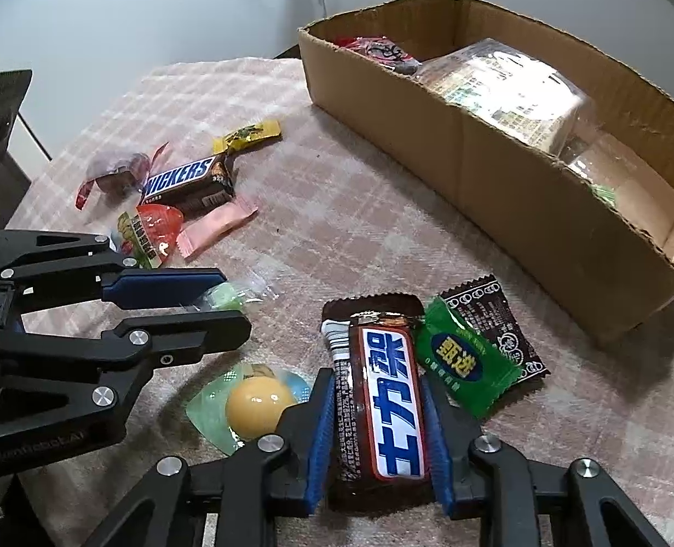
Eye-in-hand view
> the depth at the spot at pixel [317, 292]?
5.9 inches.
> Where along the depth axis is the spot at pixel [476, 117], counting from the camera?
4.1 inches.
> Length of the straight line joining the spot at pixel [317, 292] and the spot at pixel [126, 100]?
16.1 inches.
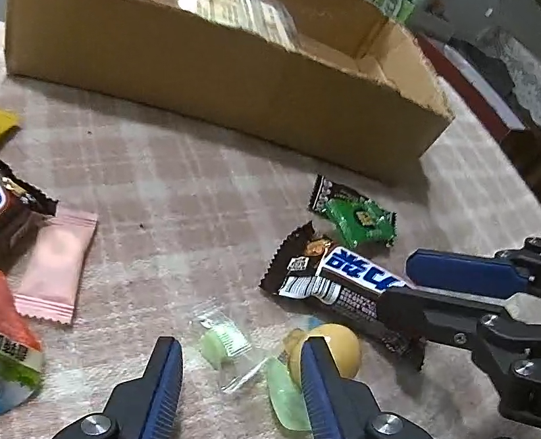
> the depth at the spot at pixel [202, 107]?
8.1 inches.
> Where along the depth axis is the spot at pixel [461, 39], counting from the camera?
41.9 inches.
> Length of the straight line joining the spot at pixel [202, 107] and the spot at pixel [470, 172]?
10.0 inches.
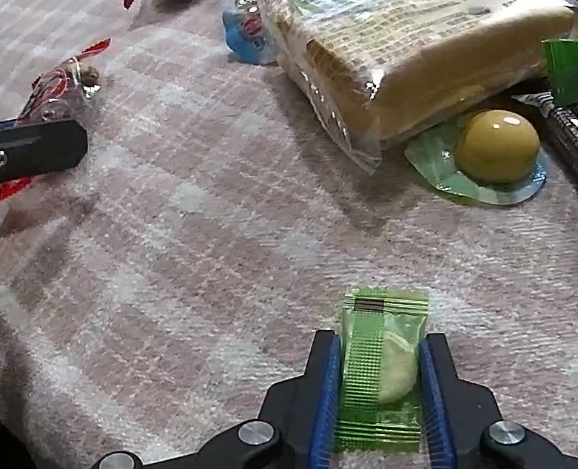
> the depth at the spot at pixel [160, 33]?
9.2 inches.
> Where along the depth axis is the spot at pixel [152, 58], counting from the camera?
8.6 inches.
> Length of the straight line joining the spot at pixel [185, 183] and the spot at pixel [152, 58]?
3.7 inches.
